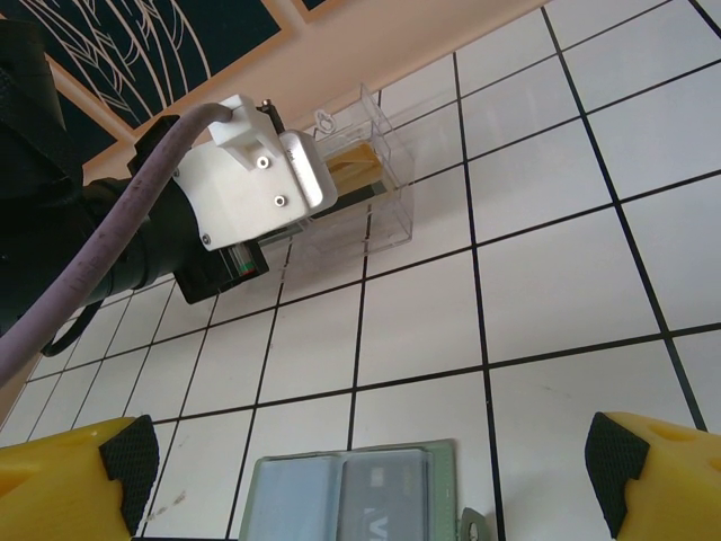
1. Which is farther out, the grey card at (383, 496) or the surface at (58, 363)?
surface at (58, 363)
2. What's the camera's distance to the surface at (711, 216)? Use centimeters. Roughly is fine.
26
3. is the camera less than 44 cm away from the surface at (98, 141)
No.
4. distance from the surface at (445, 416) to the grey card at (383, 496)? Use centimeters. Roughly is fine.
6
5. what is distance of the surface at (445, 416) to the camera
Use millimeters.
279
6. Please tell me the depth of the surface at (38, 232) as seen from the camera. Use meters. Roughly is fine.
0.19
